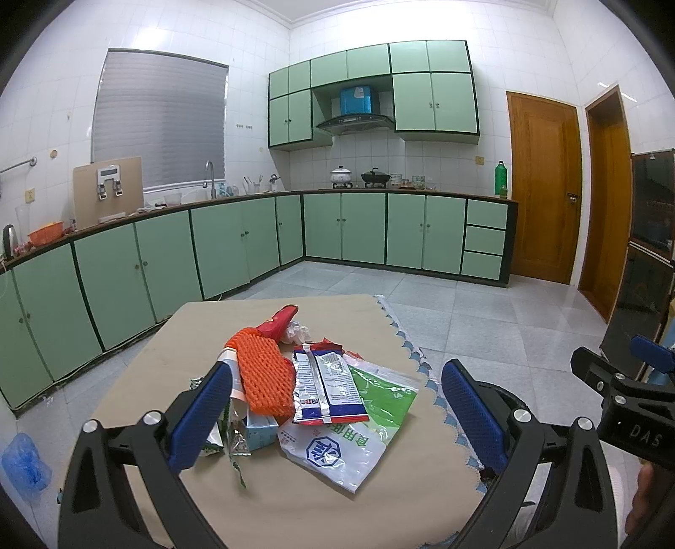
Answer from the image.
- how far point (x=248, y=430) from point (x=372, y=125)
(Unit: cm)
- About 275.2 cm.
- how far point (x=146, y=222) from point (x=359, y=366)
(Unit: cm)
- About 158.1 cm.
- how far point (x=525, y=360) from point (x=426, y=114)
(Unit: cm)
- About 207.4 cm.
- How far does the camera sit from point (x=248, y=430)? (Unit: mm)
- About 235 mm.
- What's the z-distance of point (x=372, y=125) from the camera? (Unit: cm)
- About 225.7 cm.
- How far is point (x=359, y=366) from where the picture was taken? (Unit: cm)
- About 34.0 cm.
